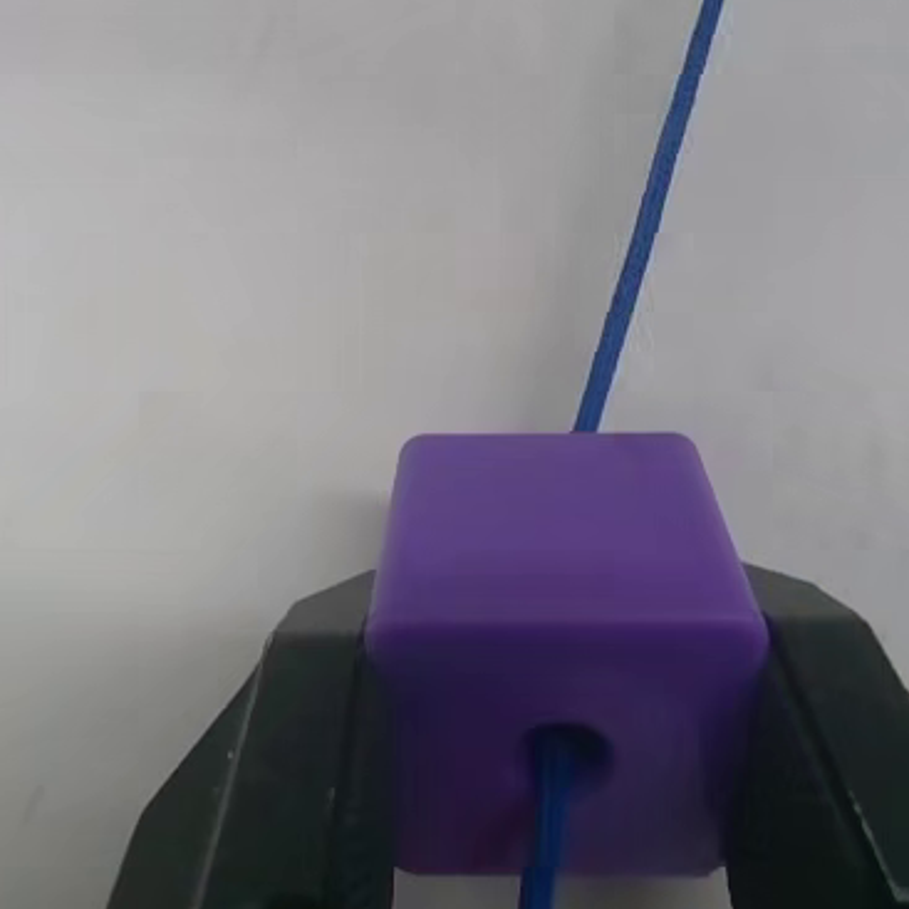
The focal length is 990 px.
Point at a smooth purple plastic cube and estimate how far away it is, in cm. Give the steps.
Pixel: (565, 647)
Endpoints: (370, 653), (766, 653)
Apparent span = 766 - 370 = 396 px
Actual span ≈ 2.9 cm
Distance = focal length × actual span / apparent span = 990 × 2.9 / 396 = 7.2 cm
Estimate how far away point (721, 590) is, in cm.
7.4
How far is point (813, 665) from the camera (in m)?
0.07
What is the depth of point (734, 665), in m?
0.07
